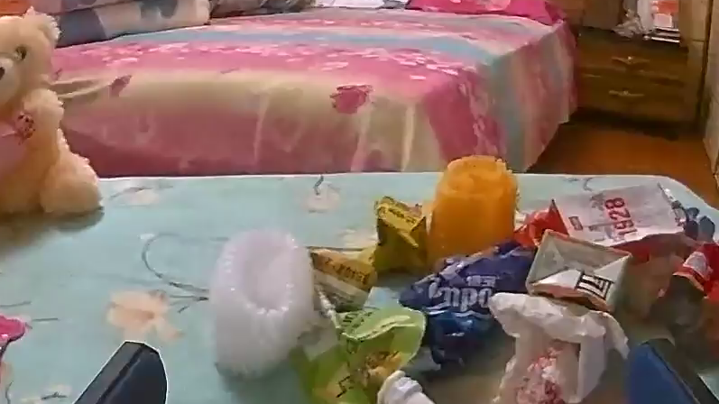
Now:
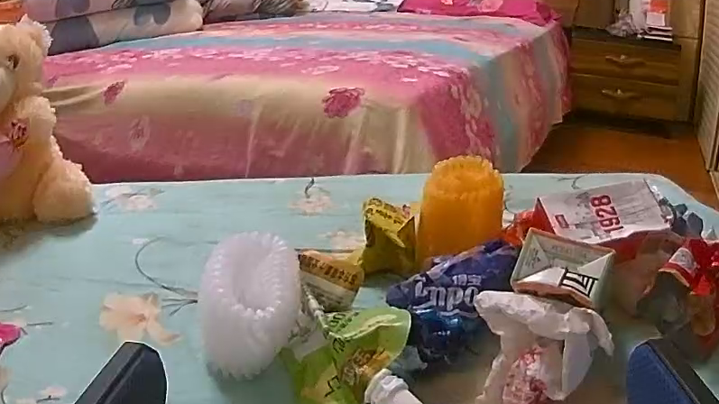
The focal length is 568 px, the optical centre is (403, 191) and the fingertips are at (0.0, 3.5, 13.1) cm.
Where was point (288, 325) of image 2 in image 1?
[300, 324]
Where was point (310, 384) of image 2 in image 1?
[322, 384]
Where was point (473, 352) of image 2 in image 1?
[487, 354]
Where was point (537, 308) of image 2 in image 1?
[553, 311]
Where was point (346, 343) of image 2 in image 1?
[359, 343]
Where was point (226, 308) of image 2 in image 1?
[238, 307]
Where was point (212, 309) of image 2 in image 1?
[223, 307]
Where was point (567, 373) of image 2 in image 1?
[583, 377]
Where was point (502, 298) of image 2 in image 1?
[517, 300]
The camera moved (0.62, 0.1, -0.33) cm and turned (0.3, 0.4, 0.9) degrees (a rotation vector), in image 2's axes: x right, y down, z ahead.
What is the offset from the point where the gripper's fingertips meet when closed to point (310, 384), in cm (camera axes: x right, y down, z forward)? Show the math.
Match in image 1: (322, 384)
Lens distortion: too large to triangulate
Depth by eye ≈ 29.5 cm
Right of the camera ≈ -5.1 cm
Down from the camera ≈ 10.6 cm
From the fingertips = (right, down, depth) - fingertips = (-5.1, 10.6, 29.5) - (0.0, 3.5, 13.1) = (-5.1, 7.1, 16.4) cm
Between the fingers? no
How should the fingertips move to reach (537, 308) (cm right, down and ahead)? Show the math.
Match in image 1: (553, 311)
Lens distortion: too large to triangulate
Depth by eye ≈ 27.9 cm
Right of the camera ≈ 6.8 cm
Down from the camera ≈ 6.0 cm
From the fingertips = (right, down, depth) - fingertips = (6.8, 6.0, 27.9) - (0.0, 3.5, 13.1) = (6.8, 2.5, 14.8) cm
Between the fingers? no
